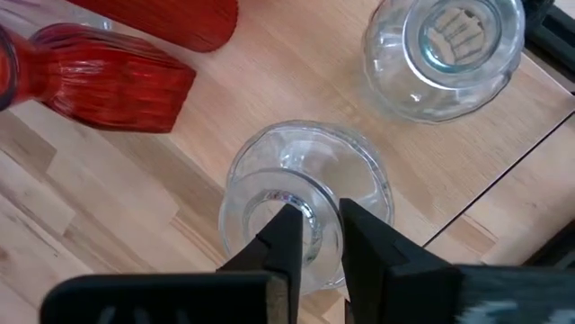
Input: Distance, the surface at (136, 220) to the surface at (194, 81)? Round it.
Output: 17 cm
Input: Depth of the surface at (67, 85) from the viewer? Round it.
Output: 13 cm
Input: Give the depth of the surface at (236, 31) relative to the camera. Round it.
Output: 20 cm
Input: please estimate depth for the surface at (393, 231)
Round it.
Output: 8 cm
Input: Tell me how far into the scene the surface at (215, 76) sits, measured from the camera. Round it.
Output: 21 cm
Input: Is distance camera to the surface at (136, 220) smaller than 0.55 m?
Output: yes
